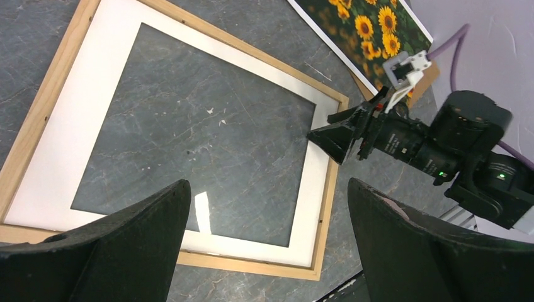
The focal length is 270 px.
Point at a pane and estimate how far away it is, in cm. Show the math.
Pixel: (206, 126)
Edges: (106, 116), (304, 154)
Span in pixels = √((304 − 106)² + (154 − 116)²) = 202 px
True span ≈ 30.3 cm
Distance = focal length × true span / span in pixels = 270 × 30.3 / 202 = 40.5 cm
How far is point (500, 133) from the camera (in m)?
0.290
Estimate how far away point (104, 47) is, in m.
0.342
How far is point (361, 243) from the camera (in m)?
0.126
